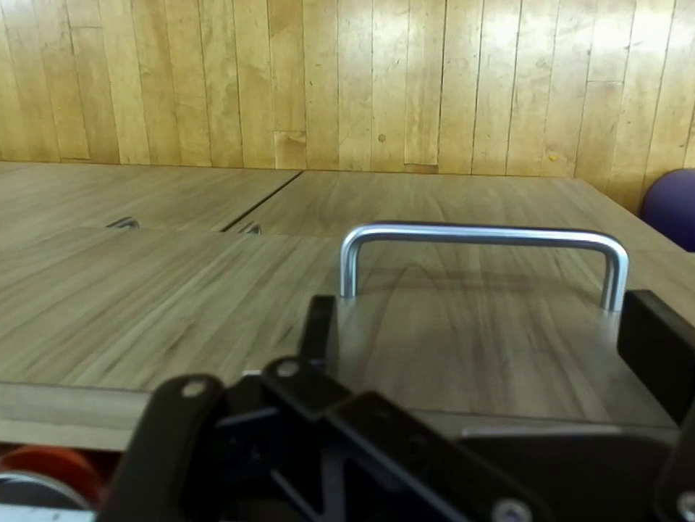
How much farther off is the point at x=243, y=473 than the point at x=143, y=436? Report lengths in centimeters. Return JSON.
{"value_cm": 2.2}
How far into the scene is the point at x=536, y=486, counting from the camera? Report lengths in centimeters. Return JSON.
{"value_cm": 8.4}
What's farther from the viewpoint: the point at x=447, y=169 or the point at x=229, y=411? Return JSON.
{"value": "point at x=447, y=169"}
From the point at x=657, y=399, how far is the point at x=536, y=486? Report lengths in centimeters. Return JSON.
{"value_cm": 7.3}
